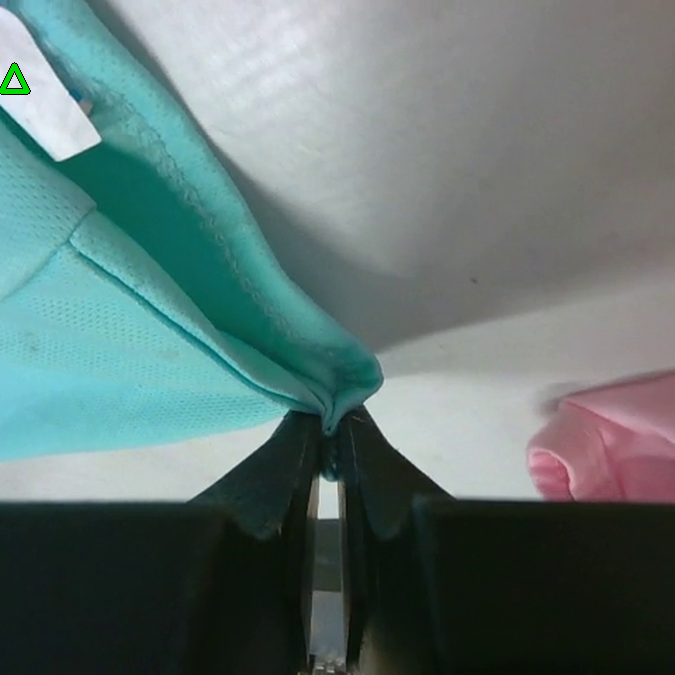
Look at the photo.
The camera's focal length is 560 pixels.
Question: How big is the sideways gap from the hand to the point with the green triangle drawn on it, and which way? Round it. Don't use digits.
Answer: five centimetres to the left

